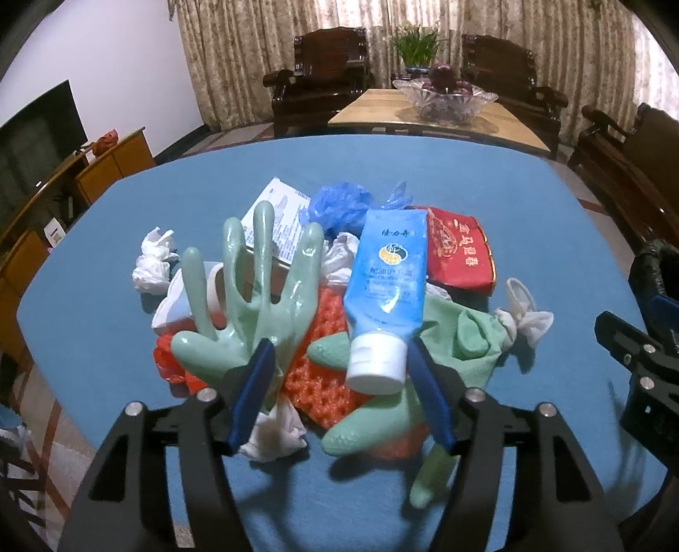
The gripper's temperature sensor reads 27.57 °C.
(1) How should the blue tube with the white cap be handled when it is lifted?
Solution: It should be gripped gently around its body so that its contents are not squeezed out.
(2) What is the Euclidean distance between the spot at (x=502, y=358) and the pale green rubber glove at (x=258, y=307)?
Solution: 169 mm
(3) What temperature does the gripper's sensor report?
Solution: The gripper's sensor reports a temperature of 27.57 °C.
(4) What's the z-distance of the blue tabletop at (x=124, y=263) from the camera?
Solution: 300 mm
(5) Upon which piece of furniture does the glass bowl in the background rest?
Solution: On the wooden table
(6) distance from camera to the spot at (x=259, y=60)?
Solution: 2119 mm
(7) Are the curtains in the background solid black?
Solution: No, the curtains are patterned and beige in tone.
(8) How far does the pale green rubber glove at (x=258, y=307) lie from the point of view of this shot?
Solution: 133 mm
